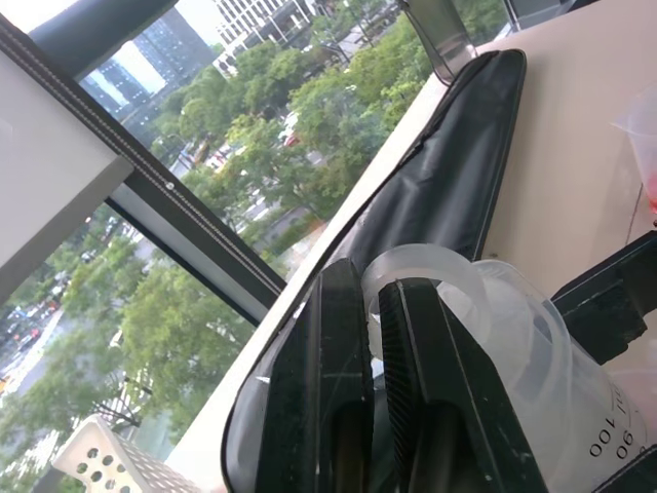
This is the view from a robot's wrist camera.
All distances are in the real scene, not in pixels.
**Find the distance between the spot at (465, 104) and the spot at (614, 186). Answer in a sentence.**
It comes to 0.226 meters.

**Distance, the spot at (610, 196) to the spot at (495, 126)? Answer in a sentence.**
It's about 0.154 meters.

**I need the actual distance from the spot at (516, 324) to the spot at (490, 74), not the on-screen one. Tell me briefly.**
Roughly 0.512 meters.

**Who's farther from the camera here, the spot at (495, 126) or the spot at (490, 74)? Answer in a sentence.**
My answer is the spot at (490, 74).

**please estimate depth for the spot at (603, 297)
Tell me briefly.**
Approximately 0.129 meters.

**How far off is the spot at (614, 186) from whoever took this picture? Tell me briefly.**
About 0.338 meters from the camera.

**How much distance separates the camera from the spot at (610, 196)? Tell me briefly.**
0.335 meters, roughly.

